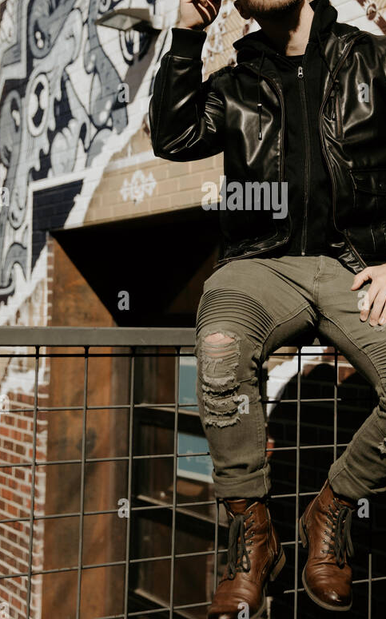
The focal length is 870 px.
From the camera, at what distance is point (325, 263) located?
250cm

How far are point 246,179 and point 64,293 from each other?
3.55 meters

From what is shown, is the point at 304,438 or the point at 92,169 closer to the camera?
the point at 304,438

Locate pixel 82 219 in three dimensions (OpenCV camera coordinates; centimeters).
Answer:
(-70, -58, 558)

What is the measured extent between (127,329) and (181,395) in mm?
2842

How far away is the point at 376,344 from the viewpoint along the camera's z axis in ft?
7.66

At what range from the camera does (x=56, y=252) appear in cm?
601

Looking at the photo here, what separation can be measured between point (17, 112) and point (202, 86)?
416cm

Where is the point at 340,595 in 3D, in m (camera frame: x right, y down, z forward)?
(0.38, 0.74, 2.30)

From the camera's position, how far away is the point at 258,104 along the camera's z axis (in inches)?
104

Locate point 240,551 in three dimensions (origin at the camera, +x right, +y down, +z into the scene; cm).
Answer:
(12, 63, 231)

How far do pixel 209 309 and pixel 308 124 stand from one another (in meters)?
0.65

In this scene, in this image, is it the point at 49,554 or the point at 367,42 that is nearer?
the point at 367,42

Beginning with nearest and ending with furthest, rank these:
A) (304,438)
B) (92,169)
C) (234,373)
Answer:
(234,373)
(304,438)
(92,169)

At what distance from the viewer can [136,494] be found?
5937 millimetres

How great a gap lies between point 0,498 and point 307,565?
14.8ft

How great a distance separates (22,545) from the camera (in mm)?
6129

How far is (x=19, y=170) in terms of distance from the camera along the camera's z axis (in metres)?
6.52

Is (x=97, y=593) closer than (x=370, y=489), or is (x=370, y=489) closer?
(x=370, y=489)

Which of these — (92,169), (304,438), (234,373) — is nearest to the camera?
(234,373)

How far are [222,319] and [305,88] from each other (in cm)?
79

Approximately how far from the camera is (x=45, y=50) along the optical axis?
617 cm

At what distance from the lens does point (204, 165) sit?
434 centimetres
